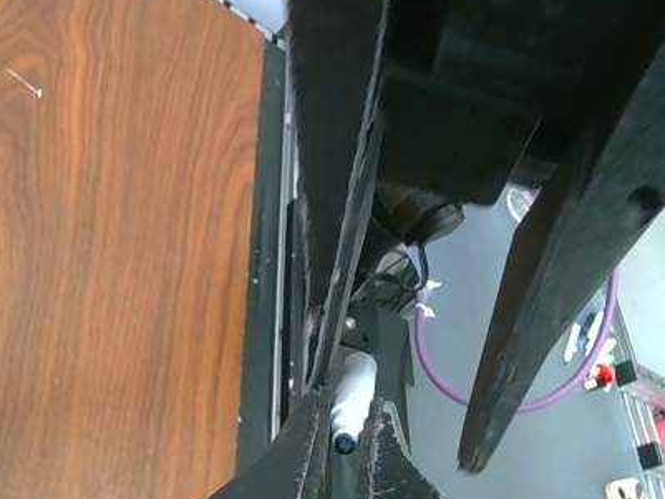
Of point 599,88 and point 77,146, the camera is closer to point 599,88.
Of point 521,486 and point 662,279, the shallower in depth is point 521,486.
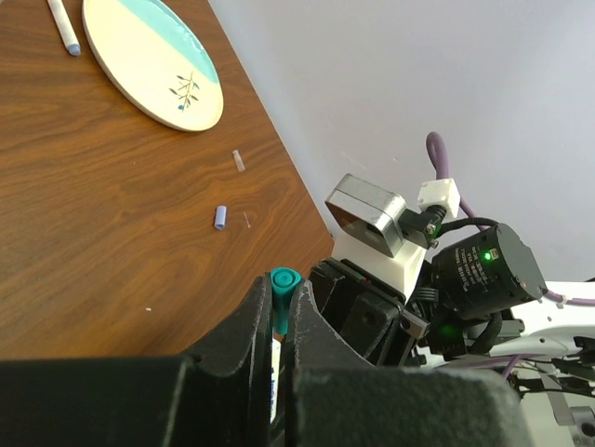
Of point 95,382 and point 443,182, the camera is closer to point 95,382.
